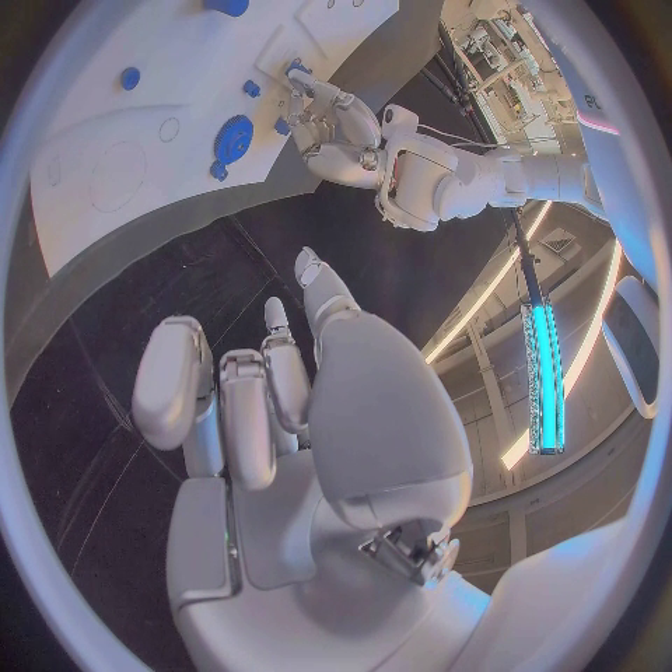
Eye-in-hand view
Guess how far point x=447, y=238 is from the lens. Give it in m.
1.0 m
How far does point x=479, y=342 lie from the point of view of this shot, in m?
2.3 m
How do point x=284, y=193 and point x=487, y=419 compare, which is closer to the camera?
point x=284, y=193
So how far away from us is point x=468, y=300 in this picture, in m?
2.5 m
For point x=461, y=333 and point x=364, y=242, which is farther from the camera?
point x=461, y=333
